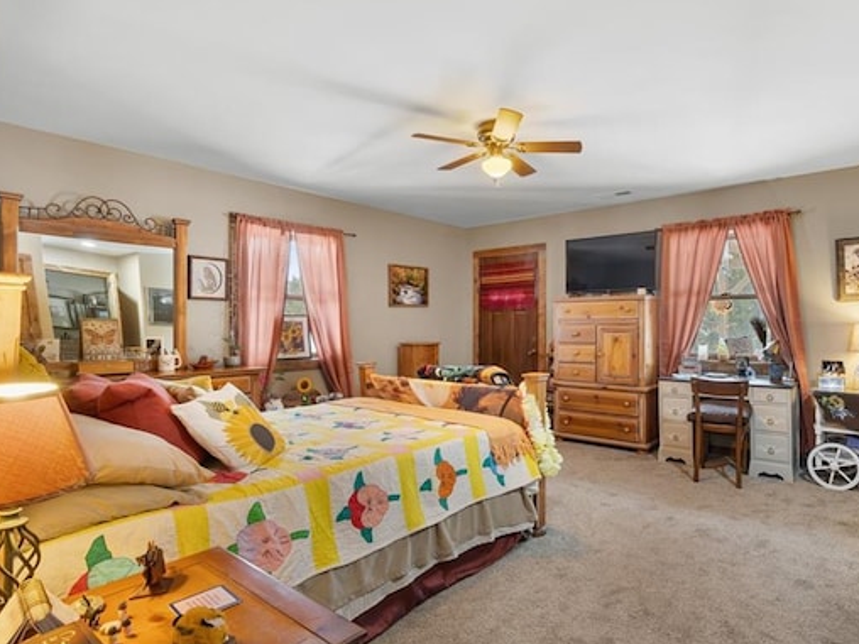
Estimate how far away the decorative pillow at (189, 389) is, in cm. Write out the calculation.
Edges: (161, 384), (212, 379)
Actual size ≈ 22.2 cm
Size in the image = √((212 - 161)² + (384 - 379)²) = 51 px
Focal length ≈ 500 px
Distance = focal length · actual size / size in the image = 500 · 22.2 / 51 = 217.6 cm
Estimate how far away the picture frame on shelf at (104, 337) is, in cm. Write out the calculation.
Edges: (80, 339), (122, 339)
Actual size ≈ 31.0 cm
Size in the image = 122 - 80 = 42 px
Distance = focal length · actual size / size in the image = 500 · 31.0 / 42 = 369.0 cm
